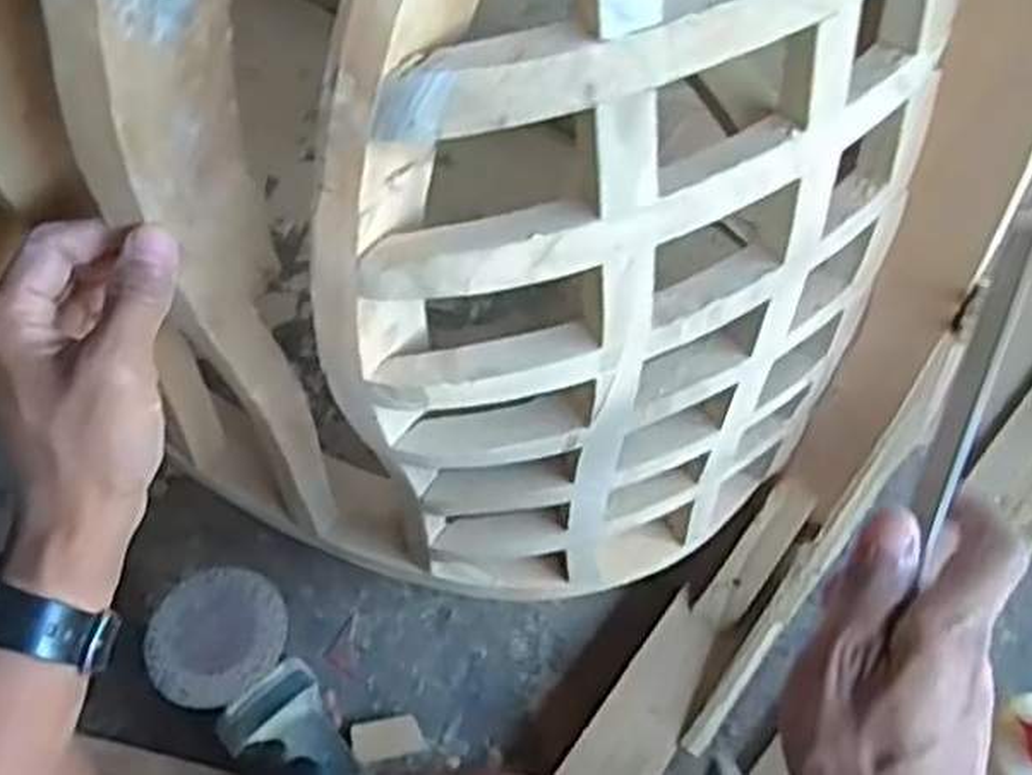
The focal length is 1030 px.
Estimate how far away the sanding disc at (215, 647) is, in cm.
68.8
